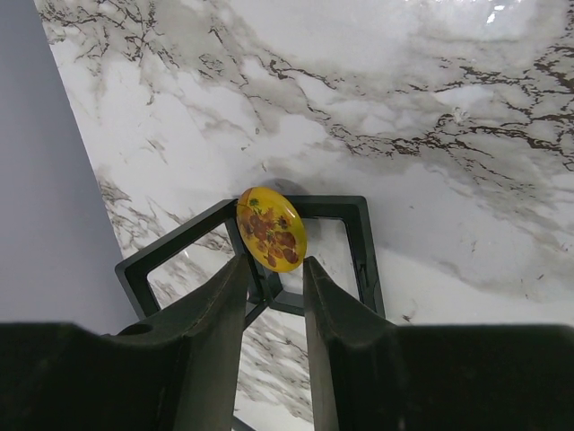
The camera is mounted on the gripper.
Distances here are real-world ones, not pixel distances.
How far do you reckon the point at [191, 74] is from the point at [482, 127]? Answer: 13.1 cm
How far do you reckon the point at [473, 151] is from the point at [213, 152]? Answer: 12.5 cm
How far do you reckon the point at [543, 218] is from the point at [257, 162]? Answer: 11.8 cm
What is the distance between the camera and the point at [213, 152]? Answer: 18.7 cm
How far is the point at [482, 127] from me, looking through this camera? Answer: 11.3 cm
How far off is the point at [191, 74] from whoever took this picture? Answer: 17.0 cm
